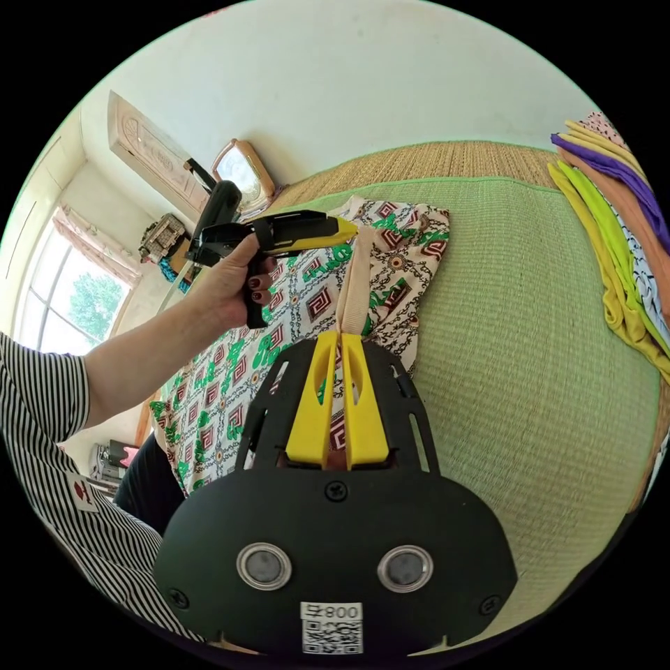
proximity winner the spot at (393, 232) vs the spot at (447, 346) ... the spot at (447, 346)
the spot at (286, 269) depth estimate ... 37 cm
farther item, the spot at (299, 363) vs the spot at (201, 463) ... the spot at (201, 463)
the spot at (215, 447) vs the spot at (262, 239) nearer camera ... the spot at (262, 239)
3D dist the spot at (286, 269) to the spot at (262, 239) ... 22 cm
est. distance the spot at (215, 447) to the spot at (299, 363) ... 29 cm
